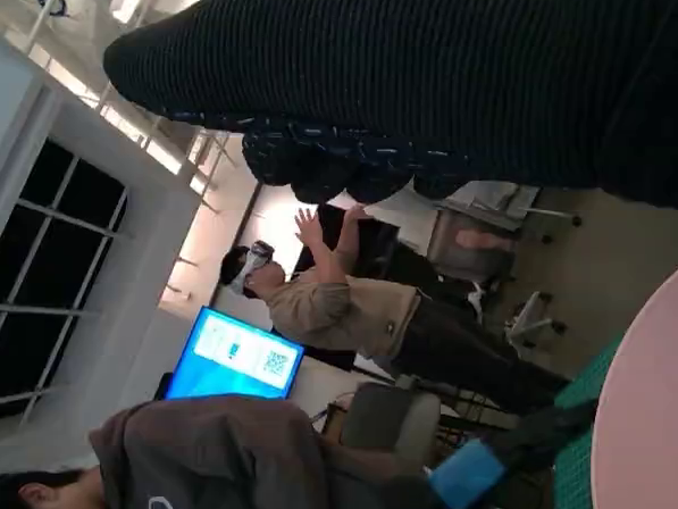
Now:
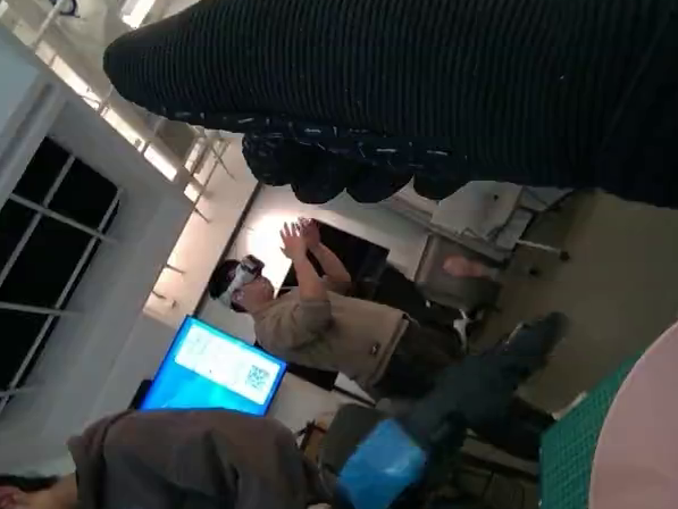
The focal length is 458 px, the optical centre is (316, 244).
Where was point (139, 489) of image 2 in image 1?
[160, 477]
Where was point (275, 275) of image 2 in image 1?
[286, 260]
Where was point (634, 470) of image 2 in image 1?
[638, 427]
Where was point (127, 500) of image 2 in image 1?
[151, 488]
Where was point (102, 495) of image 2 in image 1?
[126, 485]
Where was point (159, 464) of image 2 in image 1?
[178, 451]
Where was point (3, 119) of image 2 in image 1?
[4, 125]
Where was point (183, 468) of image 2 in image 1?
[201, 454]
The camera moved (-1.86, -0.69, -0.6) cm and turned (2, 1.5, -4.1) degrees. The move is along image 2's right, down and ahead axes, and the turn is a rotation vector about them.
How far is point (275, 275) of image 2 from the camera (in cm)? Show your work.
Same point in image 1: (286, 260)
Lens distortion: small
Corrected for the turn = (286, 260) rotated by (-2, -1.5, 4.1) degrees = (272, 273)
Shift in x = 272 - 275 = -3 px, too small to triangulate
Depth by eye ~ 451.0 cm
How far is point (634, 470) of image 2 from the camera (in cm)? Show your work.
Same point in image 1: (638, 427)
Lens distortion: small
Corrected for the turn = (638, 427) rotated by (-2, -1.5, 4.1) degrees = (611, 465)
Shift in x = 611 - 634 = -23 px
Pixels from centre = 611 - 316 = 295 px
Depth = (focal length * move right - pixels from centre * move ahead) / shift = (458 * (-1.86) - 295 * (-0.6)) / (-23) = (-851.88 - (-177)) / (-23) = -674.88 / (-23) = 29.3 cm
